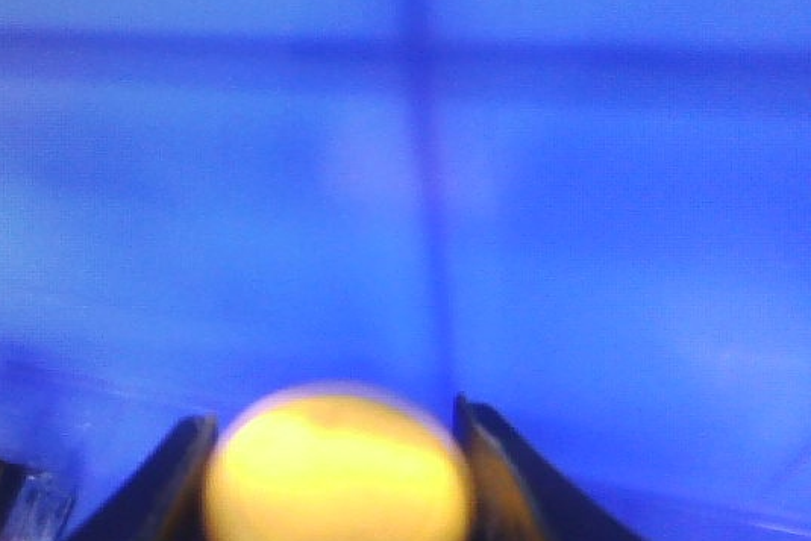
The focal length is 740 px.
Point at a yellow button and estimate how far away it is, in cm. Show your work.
Position in the image: (341, 500)
Edges: (203, 504), (472, 504)
Size in the image = 472 - 203 = 269 px
True size: about 3.3 cm
Distance from the camera = focal length * true size / size in the image = 740 * 3.3 / 269 = 9.1 cm
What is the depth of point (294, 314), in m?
0.15
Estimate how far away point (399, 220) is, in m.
0.11
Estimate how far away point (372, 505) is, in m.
0.09
